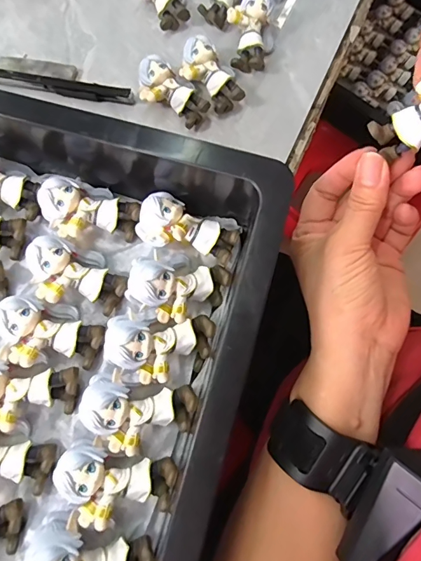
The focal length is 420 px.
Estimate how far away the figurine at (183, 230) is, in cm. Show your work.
Edges: (140, 208), (239, 241)
Actual span ≈ 6.5 cm
Span in the image = sqrt((239 - 140)^2 + (241 - 208)^2) = 104 px
Distance = focal length * actual span / span in the image = 420 * 6.5 / 104 = 26.2 cm
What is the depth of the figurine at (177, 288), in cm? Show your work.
Edges: (126, 289), (223, 299)
Actual span ≈ 5.8 cm
Span in the image = sqrt((223 - 126)^2 + (299 - 289)^2) = 98 px
Distance = focal length * actual span / span in the image = 420 * 5.8 / 98 = 24.9 cm
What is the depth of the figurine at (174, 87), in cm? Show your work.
Edges: (138, 67), (208, 110)
Actual span ≈ 6.4 cm
Span in the image = sqrt((208 - 138)^2 + (110 - 67)^2) = 82 px
Distance = focal length * actual span / span in the image = 420 * 6.4 / 82 = 32.8 cm
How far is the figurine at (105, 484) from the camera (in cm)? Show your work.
Edges: (52, 479), (177, 479)
Actual span ≈ 6.7 cm
Span in the image = 177 - 52 = 125 px
Distance = focal length * actual span / span in the image = 420 * 6.7 / 125 = 22.5 cm
